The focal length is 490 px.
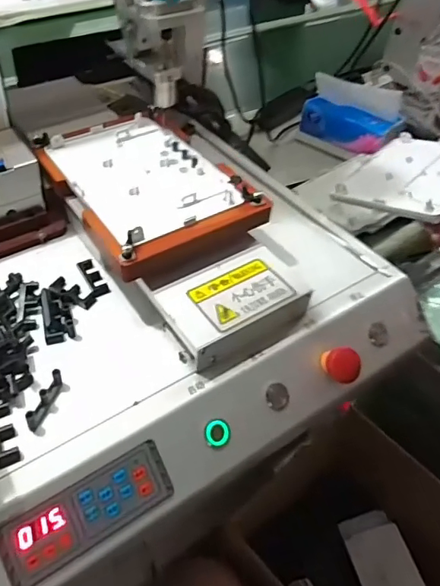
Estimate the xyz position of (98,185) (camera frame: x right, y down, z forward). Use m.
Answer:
(-0.116, -0.103, 0.450)

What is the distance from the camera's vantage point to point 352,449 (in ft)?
2.32

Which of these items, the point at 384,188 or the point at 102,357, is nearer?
the point at 102,357

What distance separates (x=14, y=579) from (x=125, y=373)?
15.0 centimetres

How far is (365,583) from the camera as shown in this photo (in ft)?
2.24

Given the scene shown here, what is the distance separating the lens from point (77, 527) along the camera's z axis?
0.34 m

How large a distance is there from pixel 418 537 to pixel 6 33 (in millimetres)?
1520

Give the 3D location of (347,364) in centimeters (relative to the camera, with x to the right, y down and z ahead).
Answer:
(10.2, 5.6, 43.1)

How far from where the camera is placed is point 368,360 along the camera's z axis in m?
0.47

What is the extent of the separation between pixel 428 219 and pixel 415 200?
2.8 centimetres

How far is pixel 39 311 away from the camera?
1.386 feet

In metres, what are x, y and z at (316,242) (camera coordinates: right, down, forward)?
(0.099, -0.056, 0.530)

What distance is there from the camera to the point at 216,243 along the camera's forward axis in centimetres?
45.0

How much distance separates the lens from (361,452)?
69.8cm

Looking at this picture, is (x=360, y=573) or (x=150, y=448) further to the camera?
(x=360, y=573)

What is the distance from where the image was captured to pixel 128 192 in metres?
0.45

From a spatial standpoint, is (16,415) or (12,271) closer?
(16,415)

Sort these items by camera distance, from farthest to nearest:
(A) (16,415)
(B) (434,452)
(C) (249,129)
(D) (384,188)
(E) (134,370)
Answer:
1. (C) (249,129)
2. (B) (434,452)
3. (D) (384,188)
4. (E) (134,370)
5. (A) (16,415)

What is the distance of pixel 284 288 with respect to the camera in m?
0.43

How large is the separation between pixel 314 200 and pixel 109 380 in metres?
0.48

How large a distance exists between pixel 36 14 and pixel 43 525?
4.600 feet

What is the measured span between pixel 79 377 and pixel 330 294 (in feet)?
0.79

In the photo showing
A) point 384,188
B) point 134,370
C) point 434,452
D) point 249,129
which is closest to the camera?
point 134,370
